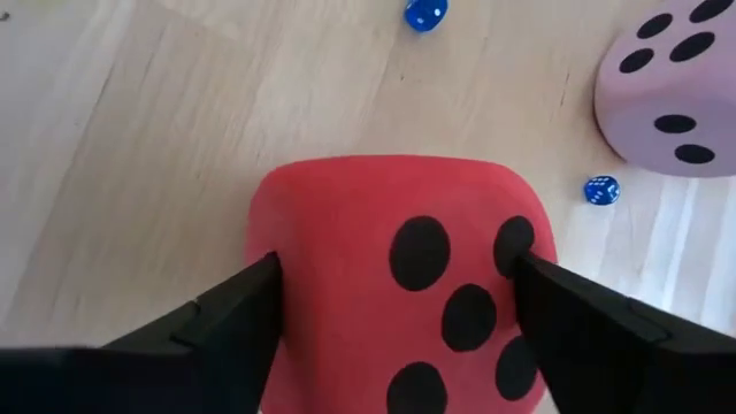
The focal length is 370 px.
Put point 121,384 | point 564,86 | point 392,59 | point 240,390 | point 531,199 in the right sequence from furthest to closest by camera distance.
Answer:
point 564,86, point 392,59, point 531,199, point 240,390, point 121,384

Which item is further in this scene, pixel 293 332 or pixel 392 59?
pixel 392 59

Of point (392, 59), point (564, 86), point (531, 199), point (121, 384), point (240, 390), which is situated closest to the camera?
point (121, 384)

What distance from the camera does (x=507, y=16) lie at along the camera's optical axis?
0.533ft

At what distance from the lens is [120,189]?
0.11 meters

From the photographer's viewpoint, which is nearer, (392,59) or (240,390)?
(240,390)

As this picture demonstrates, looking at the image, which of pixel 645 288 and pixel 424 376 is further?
pixel 645 288

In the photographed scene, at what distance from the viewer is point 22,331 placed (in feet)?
0.34

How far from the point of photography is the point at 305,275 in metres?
0.08

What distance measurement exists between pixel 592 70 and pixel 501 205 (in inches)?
5.61

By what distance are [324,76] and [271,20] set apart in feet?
0.08

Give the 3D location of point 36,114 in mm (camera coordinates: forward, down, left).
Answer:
(99, -24, 89)

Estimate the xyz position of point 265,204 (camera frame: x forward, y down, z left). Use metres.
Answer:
(0.105, 0.000, 0.028)

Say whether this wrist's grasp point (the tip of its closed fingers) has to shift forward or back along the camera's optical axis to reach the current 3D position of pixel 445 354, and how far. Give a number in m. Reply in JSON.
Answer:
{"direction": "back", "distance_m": 0.021}

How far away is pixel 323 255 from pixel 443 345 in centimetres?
3.6

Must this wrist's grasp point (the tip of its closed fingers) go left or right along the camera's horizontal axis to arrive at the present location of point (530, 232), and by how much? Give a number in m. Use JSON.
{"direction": "right", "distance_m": 0.033}

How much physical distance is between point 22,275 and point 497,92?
0.18 m

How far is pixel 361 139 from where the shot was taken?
139mm

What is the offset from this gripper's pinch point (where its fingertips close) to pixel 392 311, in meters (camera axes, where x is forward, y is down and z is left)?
(-0.027, 0.005, 0.005)

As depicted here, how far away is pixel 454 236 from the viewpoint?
3.46 inches

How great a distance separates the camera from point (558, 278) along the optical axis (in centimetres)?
8.4

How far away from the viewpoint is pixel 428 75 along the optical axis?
149mm

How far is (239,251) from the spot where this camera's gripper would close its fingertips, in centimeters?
5.5

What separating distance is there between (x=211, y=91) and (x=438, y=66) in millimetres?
87

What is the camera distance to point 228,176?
0.398ft

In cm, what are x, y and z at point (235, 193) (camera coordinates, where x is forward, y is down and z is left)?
(12.3, -0.4, 4.3)

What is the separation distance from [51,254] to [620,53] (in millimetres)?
252
